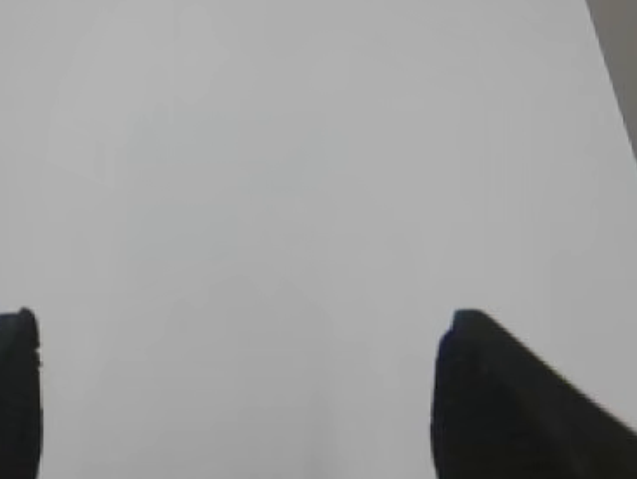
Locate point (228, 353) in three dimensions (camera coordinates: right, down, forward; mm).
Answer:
(-38, 48, 362)

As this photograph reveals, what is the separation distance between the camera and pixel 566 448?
9.2cm

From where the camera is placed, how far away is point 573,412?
3.84 inches

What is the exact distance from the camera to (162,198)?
15.58 inches

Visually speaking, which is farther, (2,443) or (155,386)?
(155,386)

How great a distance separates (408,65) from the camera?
18.19 inches

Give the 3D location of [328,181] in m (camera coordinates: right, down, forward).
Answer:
(0.005, -0.028, 0.414)

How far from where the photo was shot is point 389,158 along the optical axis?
0.427m

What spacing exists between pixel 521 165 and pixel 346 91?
0.096 m

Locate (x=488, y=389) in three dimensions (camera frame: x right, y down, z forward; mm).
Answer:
(20, 18, 108)

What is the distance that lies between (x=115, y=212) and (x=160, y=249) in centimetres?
2.9

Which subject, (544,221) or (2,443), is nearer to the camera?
(2,443)

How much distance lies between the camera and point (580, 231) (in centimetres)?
42.0

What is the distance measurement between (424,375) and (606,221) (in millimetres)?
127

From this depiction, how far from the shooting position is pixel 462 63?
46.8cm

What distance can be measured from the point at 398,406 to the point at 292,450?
4.8 centimetres

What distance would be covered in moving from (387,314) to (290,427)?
0.067m

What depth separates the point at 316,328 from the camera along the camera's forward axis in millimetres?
374

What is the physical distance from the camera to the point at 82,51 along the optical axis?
1.432 ft

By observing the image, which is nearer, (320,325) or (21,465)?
(21,465)

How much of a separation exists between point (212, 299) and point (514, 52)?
22.7 cm
